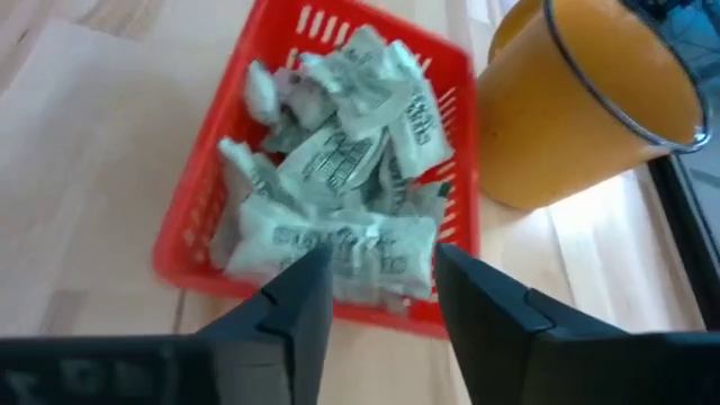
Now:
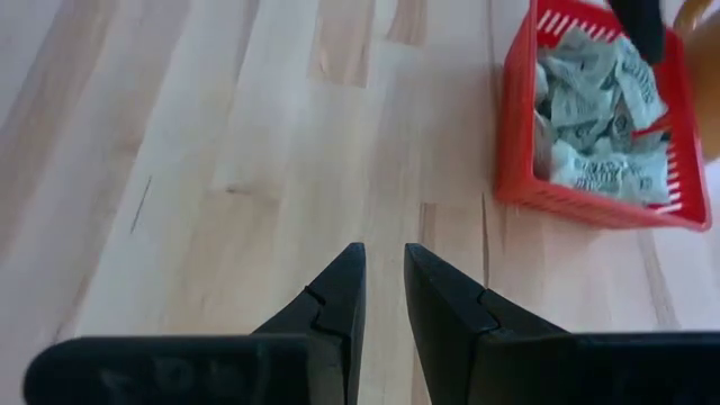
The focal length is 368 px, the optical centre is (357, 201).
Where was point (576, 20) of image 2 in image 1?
[349, 26]
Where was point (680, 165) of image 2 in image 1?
[458, 232]
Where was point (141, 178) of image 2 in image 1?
out of view
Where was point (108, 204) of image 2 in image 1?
out of view
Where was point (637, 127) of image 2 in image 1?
[405, 175]
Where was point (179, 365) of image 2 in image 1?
on the gripper
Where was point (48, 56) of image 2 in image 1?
out of view
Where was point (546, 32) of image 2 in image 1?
[310, 36]
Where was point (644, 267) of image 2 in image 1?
[430, 367]
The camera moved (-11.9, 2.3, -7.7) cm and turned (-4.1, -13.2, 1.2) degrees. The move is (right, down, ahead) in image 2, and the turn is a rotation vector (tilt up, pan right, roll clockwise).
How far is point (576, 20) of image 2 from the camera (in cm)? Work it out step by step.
Same point in image 1: (349, 26)
Lens distortion: small
Without the rotation = (349, 26) rotated by (4.1, 13.2, -1.2) degrees = (432, -12)
Shift in x = 432 - 576 = -144 px
Pixels from centre = 432 - 357 = 75 px
Depth = (focal length * move right - pixels from centre * move ahead) / shift = (368 * (-11.9) - 75 * (-7.7)) / (-144) = (-4379.2 - (-577.5)) / (-144) = -3801.7 / (-144) = 26.4 cm
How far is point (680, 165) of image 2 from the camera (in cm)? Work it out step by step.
Same point in image 1: (458, 232)
Lens distortion: small
Without the rotation = (458, 232) rotated by (4.1, 13.2, -1.2) degrees = (557, 204)
Shift in x = 557 - 680 = -123 px
Pixels from centre = 557 - 357 = 200 px
Depth = (focal length * move right - pixels from centre * move ahead) / shift = (368 * (-11.9) - 200 * (-7.7)) / (-123) = (-4379.2 - (-1540)) / (-123) = -2839.2 / (-123) = 23.1 cm
